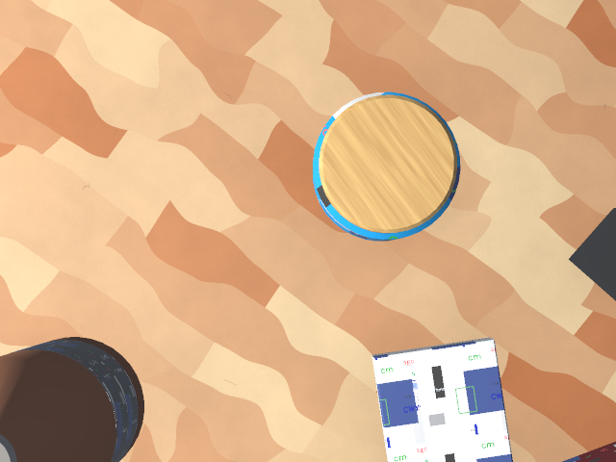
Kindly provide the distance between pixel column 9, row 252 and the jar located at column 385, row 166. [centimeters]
I'd say 25.9 centimetres.
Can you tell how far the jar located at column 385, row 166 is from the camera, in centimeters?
The depth is 95.6 centimetres.
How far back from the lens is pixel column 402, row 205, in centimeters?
I'd say 95.6 centimetres.
